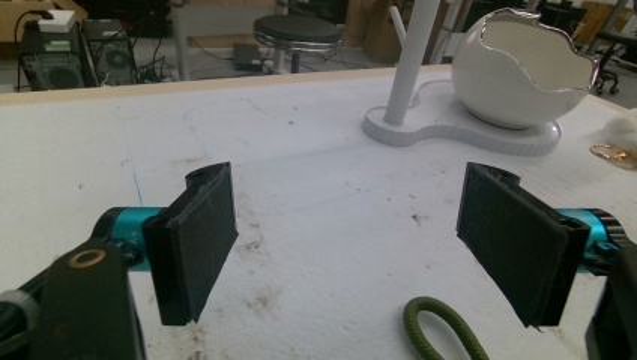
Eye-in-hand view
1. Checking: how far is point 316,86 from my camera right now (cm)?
I'd say 40.7 cm.
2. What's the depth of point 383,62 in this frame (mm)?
2690 mm or so.
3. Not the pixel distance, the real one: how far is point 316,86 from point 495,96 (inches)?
I'd say 7.9 in.
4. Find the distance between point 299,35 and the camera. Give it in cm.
About 102.7 cm from the camera.
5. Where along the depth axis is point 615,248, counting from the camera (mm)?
72 mm or so.
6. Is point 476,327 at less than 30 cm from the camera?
Yes
